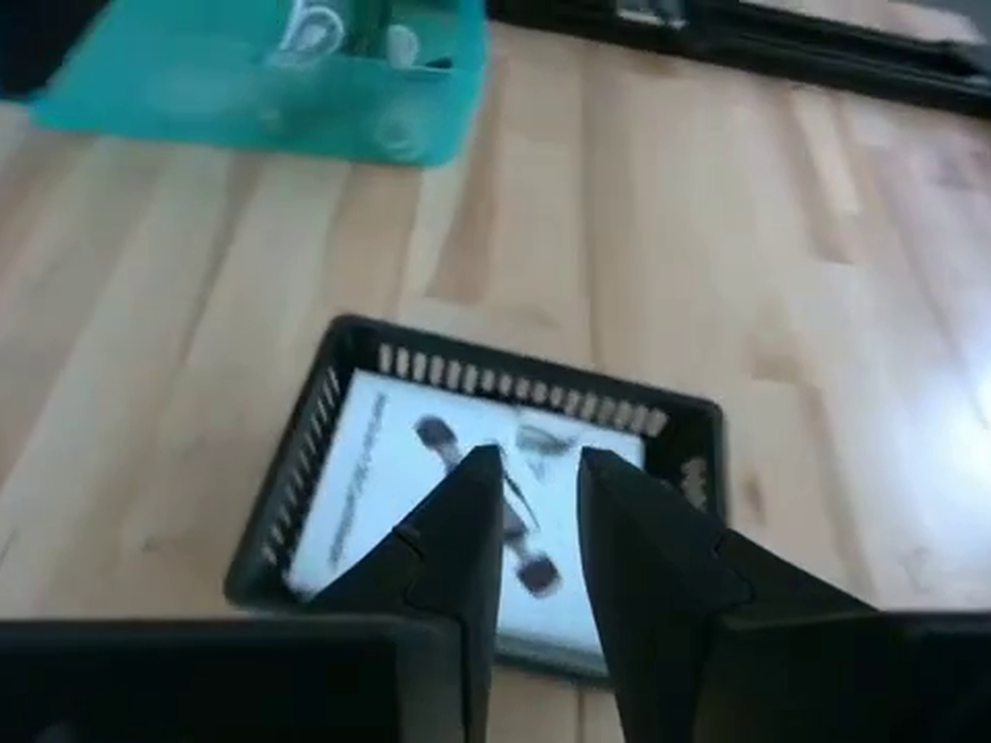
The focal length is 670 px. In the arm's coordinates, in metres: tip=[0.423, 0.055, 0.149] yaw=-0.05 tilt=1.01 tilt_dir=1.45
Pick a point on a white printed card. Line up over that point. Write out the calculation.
White printed card: pixel (389, 479)
Spot straight below the gripper: (465, 691)
Gap right in the image ≈ -0.032 m
Gap up in the image ≈ 0.061 m
Image right, in the arm's axes = (cos(yaw), sin(yaw)) = (cos(-0.05), sin(-0.05)) = (0.999, -0.050)
Image up, in the arm's axes = (-sin(yaw), cos(yaw)) = (0.050, 0.999)
Move = gap right * image right + gap up * image up = -0.032 * (0.999, -0.050) + 0.061 * (0.050, 0.999) = (-0.029, 0.063) m
Goal = tip + move = (0.423, 0.055) + (-0.029, 0.063) = (0.394, 0.118) m
Distance to move = sqrt((-0.029)^2 + 0.063^2) = 0.069 m
Lined up already (within 0.02 m)? 0.069 >= 0.02, so no
